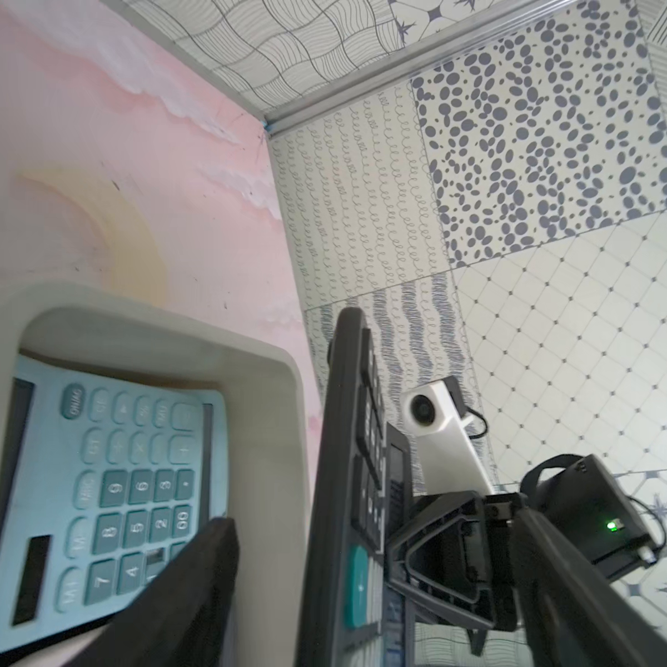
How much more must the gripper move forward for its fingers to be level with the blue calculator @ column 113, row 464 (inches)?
3.9 inches
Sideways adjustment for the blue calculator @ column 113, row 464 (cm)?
left: 15.4 centimeters
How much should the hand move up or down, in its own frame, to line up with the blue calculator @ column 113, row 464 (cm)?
down: 8.0 centimeters
